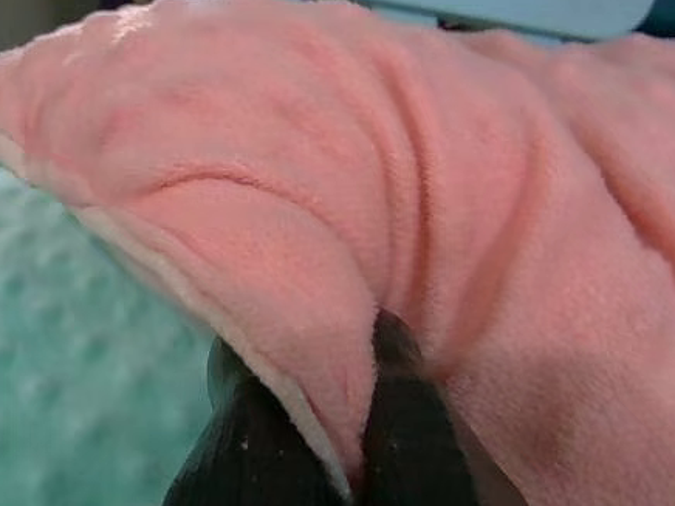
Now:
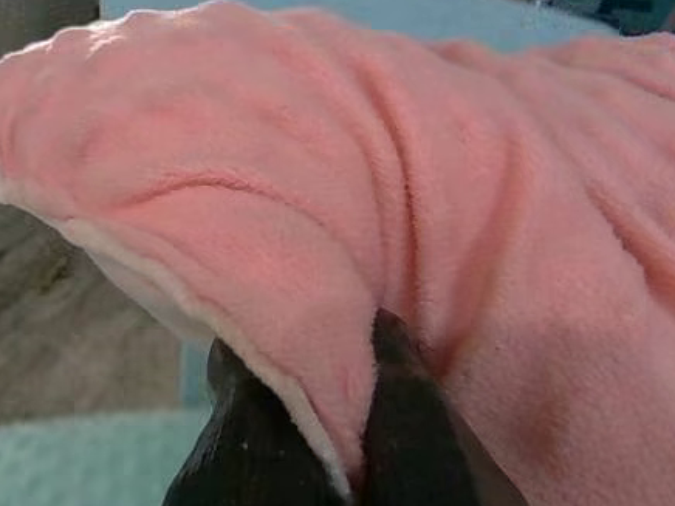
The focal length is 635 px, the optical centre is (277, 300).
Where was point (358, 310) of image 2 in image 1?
moved
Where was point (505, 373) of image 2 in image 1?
moved
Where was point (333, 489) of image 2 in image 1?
on the gripper
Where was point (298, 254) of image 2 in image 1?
moved
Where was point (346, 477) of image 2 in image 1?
moved
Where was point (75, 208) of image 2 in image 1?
moved
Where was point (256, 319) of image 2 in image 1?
moved
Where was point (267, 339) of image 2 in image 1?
moved
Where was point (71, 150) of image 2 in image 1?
moved
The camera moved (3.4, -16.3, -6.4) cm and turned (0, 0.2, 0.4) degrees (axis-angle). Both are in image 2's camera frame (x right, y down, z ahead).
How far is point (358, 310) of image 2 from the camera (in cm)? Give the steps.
In image 1: it moved, so can't triangulate
Depth ≈ 7.5 cm
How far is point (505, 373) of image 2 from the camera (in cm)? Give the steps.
In image 1: it moved, so can't triangulate
Depth ≈ 8.9 cm
